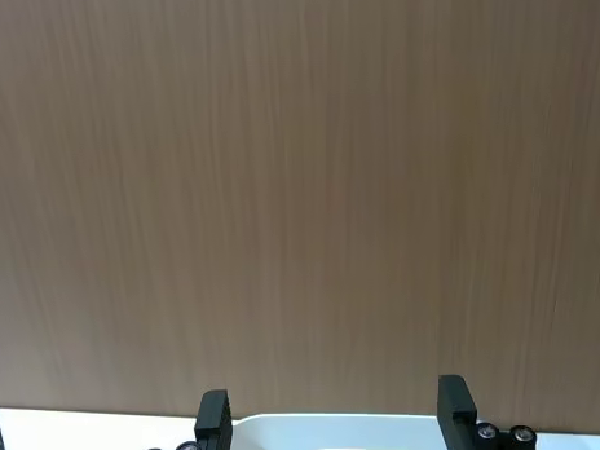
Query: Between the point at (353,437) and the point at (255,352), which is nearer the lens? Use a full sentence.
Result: Out of the point at (255,352) and the point at (353,437), closest to the camera is the point at (353,437).
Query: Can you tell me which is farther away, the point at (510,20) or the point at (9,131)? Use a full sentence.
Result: Of the point at (510,20) and the point at (9,131), the one sitting further away is the point at (9,131).
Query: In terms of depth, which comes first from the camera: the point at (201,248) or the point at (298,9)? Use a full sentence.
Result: When the point at (201,248) and the point at (298,9) are compared by distance to the camera, the closer is the point at (298,9).
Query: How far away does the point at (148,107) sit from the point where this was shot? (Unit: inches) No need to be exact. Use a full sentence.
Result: The estimated depth of the point at (148,107) from the camera is 17 inches.
